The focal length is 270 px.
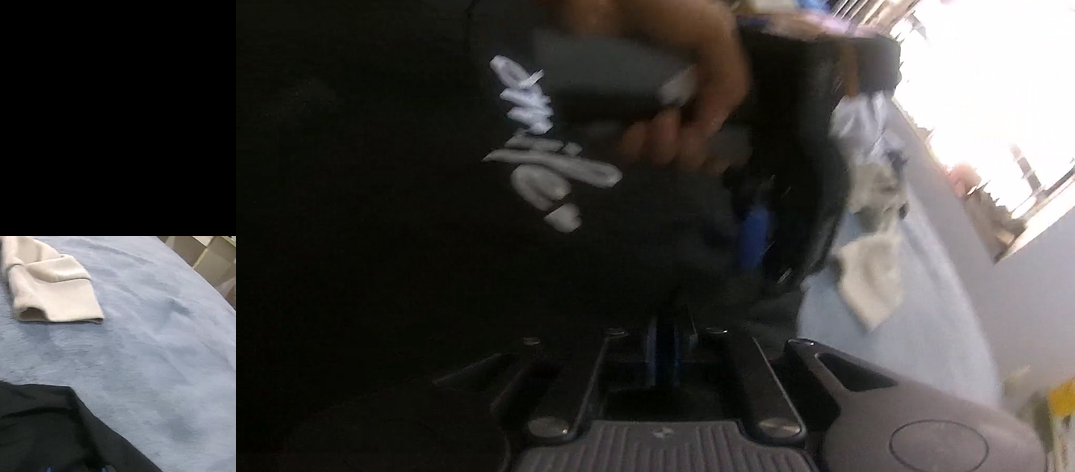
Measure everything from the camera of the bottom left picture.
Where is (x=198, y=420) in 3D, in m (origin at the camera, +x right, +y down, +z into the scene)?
(0.091, 0.069, 0.279)

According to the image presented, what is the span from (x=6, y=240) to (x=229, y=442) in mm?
372

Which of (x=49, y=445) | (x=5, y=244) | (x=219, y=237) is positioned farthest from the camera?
(x=219, y=237)

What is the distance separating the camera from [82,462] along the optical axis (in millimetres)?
159

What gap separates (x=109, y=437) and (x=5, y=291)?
208 millimetres

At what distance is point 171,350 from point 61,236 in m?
0.321

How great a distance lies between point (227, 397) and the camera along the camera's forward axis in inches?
13.62

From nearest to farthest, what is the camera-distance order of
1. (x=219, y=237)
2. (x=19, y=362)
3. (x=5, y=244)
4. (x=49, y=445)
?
(x=49, y=445), (x=19, y=362), (x=5, y=244), (x=219, y=237)

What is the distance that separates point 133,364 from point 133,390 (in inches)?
1.55

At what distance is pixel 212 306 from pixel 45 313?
0.484m

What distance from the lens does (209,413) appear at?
0.296 m

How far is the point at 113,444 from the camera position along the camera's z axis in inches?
6.68

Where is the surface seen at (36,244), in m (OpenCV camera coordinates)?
(-0.108, -0.159, 0.344)

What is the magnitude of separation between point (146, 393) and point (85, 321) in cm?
10.8

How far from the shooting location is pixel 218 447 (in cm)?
26.4

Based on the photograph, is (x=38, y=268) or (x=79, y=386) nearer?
(x=79, y=386)

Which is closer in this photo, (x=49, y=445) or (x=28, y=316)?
(x=49, y=445)

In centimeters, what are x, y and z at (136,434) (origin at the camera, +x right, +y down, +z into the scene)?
(1.7, 6.9, 22.2)

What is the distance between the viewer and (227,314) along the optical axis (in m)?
0.654

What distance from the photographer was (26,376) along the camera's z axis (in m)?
0.210

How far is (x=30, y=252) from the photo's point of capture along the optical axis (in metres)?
0.326

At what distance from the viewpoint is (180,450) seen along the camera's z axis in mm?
233

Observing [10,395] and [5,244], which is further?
[5,244]
